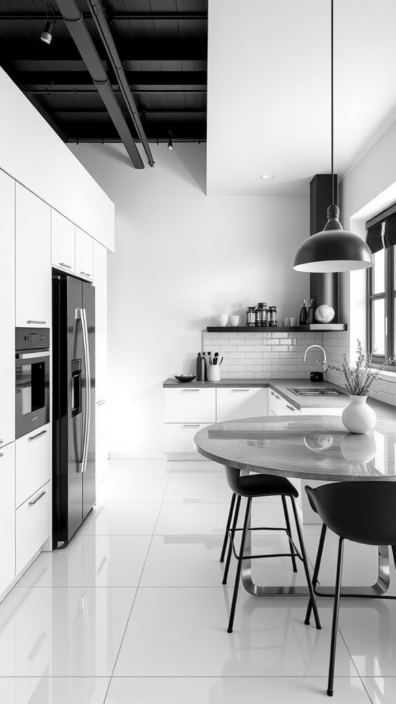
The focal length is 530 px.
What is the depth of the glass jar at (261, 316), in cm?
575.8
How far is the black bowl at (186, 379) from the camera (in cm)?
555.9
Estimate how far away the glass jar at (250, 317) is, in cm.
579.3
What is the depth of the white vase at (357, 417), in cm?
268.0
